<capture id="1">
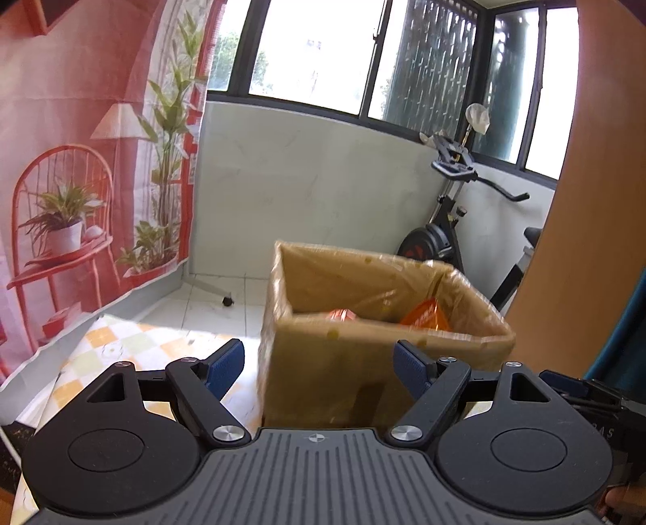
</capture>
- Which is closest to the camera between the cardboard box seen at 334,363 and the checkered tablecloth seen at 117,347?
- That's the cardboard box.
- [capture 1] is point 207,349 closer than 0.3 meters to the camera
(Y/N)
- N
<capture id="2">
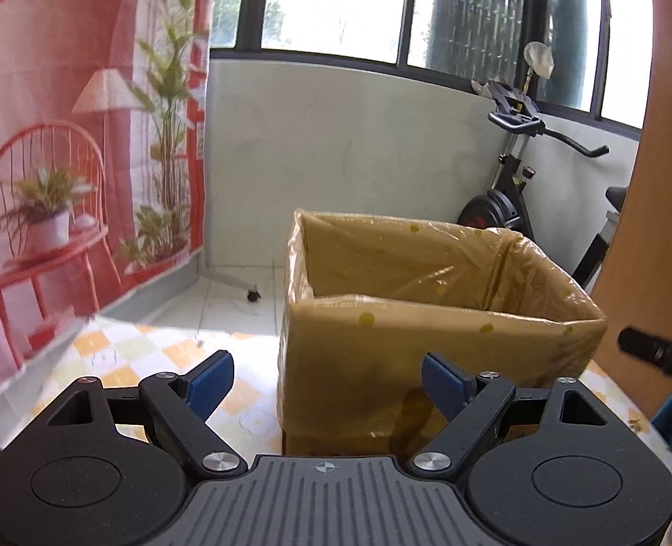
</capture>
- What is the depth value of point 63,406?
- 0.07 meters from the camera.
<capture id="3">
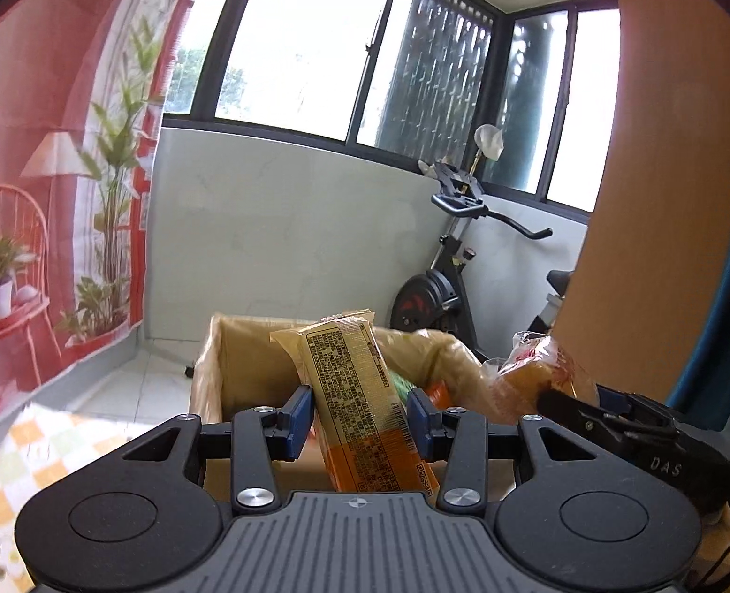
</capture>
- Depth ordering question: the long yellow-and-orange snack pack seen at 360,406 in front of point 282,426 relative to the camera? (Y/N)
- N
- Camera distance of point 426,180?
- It's roughly 1.72 meters from the lens.
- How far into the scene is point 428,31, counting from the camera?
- It's roughly 1.57 meters from the lens.
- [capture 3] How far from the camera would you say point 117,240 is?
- It's 0.97 meters away.
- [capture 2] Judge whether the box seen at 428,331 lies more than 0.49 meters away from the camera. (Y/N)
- N
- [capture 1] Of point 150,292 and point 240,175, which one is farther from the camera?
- Point 240,175 is deeper.
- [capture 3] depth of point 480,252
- It's about 1.62 meters away.
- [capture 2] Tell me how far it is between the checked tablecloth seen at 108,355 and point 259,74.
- 1.30 meters or so.
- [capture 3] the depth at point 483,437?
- Looks like 0.08 meters.
